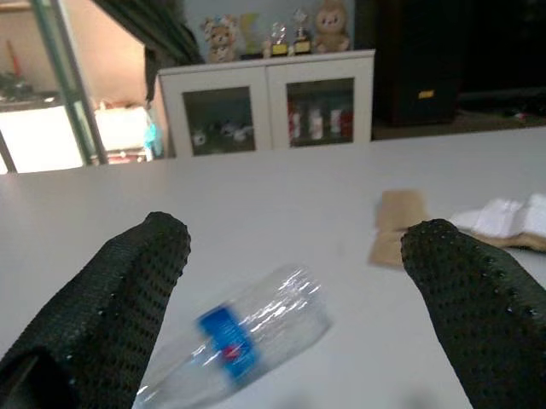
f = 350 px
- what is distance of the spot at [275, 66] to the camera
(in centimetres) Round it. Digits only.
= 106
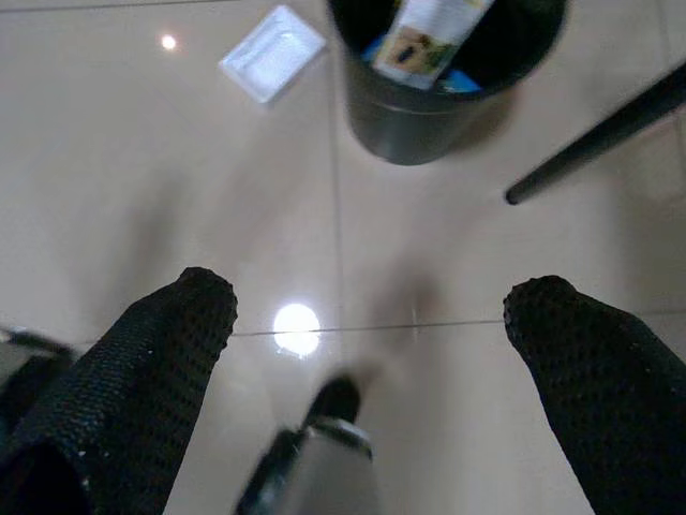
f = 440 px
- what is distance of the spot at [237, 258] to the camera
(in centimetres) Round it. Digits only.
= 67
